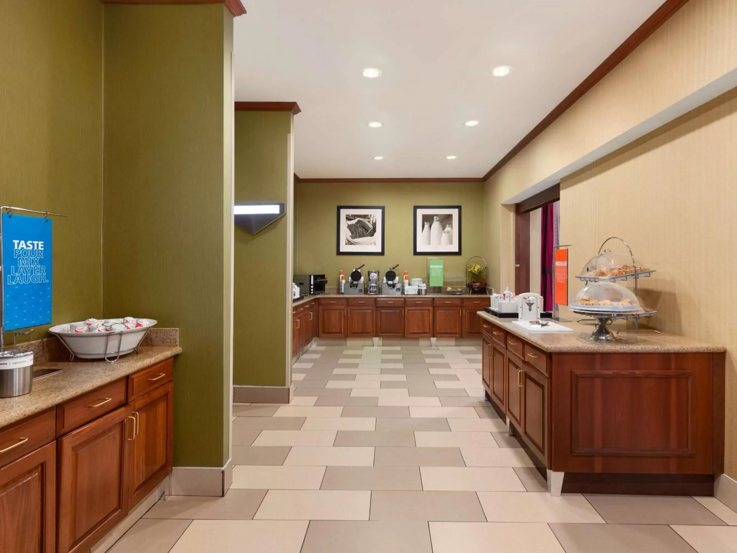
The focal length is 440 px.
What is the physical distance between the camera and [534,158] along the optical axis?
209 inches

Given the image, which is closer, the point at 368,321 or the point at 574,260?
the point at 574,260

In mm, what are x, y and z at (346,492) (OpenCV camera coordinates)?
(-130, 1317, 2668)

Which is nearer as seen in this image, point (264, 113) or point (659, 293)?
point (659, 293)

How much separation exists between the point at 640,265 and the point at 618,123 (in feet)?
3.63

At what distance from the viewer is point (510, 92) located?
4.06 meters

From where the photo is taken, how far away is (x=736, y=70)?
2210 millimetres

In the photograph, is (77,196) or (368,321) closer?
(77,196)

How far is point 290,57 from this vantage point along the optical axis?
3.48 m

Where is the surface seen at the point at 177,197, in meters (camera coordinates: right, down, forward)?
(-1.15, -0.48, 2.69)

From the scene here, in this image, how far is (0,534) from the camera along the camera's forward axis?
4.88 ft

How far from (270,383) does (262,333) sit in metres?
0.52

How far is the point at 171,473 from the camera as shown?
269 centimetres

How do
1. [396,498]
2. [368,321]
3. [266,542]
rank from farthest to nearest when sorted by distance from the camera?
[368,321] > [396,498] > [266,542]

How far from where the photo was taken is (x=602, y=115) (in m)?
3.54

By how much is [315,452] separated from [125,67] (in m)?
2.85

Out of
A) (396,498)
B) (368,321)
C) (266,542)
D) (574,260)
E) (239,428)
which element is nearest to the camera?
(266,542)

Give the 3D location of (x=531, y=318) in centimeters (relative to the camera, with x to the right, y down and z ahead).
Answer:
(135, 35, 355)

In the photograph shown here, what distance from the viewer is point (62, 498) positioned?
1.75 meters

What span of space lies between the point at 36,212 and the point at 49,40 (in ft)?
3.02

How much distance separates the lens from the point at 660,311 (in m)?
3.02

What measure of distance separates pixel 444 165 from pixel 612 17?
4.30m

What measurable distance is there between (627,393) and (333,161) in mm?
5544
